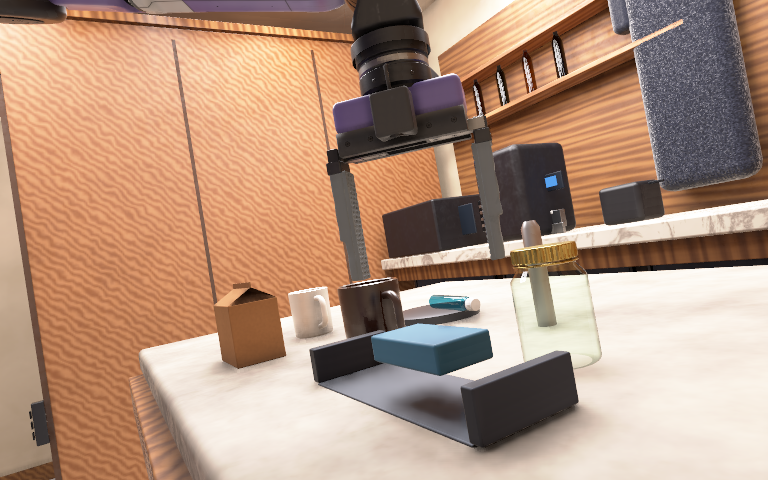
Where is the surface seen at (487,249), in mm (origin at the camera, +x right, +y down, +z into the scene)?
(511, 47, 2364)

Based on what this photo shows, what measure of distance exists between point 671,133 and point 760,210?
83.8 cm

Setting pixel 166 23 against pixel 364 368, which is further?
pixel 166 23

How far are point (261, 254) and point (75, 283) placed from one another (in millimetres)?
949

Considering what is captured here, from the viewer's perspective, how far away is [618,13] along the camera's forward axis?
2.238m

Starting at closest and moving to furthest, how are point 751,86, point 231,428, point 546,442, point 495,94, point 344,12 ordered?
point 546,442
point 231,428
point 751,86
point 495,94
point 344,12

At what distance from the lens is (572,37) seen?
8.577 feet

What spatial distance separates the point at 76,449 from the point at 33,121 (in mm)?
1626

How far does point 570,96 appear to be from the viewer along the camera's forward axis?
8.771ft

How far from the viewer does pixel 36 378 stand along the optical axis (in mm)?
3102

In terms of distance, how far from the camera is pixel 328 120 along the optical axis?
10.493 ft

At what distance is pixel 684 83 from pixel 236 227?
7.731 ft

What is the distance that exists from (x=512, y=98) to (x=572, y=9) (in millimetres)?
678

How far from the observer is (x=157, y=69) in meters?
2.698

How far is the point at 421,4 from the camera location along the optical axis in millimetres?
3586

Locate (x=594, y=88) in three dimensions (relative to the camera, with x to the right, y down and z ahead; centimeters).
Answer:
(111.7, -80.4, 254.3)

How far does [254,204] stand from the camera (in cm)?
289.0

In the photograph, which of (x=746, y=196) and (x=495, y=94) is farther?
(x=495, y=94)

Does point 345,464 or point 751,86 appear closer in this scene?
point 345,464

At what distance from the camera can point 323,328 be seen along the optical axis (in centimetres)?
93.9

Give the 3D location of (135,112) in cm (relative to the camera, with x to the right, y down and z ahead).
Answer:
(-135.7, -69.6, 261.8)

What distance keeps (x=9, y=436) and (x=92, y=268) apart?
149.8cm

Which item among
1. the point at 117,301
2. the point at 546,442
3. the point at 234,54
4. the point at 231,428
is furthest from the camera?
the point at 234,54
